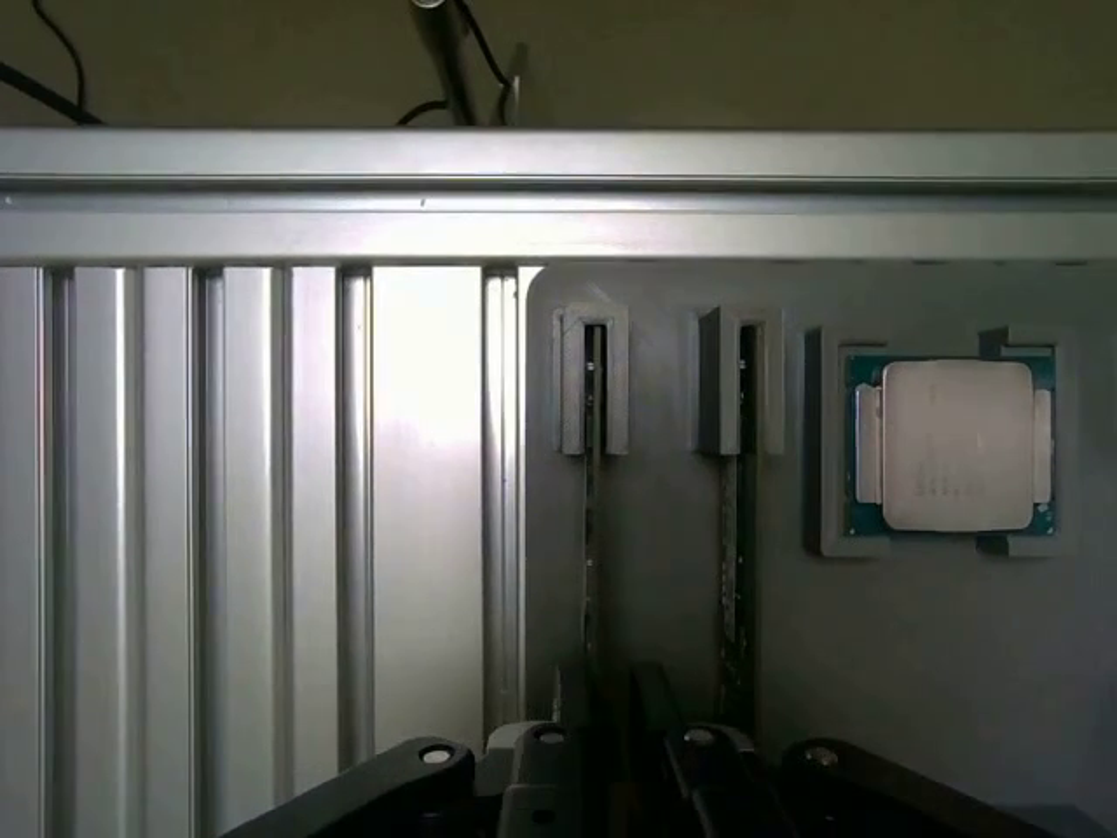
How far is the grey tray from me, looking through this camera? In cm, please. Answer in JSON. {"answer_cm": 17.9}
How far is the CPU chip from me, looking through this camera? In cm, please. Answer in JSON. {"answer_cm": 16.7}
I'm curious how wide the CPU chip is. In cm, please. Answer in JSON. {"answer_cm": 5.0}
